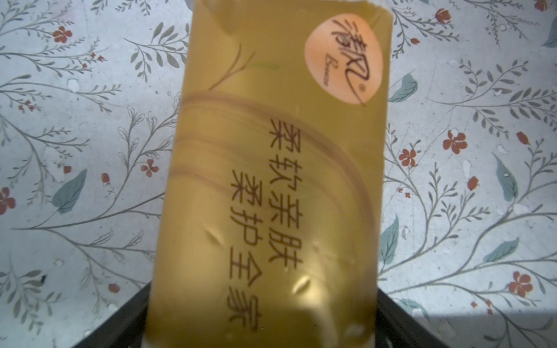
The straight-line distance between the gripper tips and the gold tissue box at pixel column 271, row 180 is 63 millimetres.
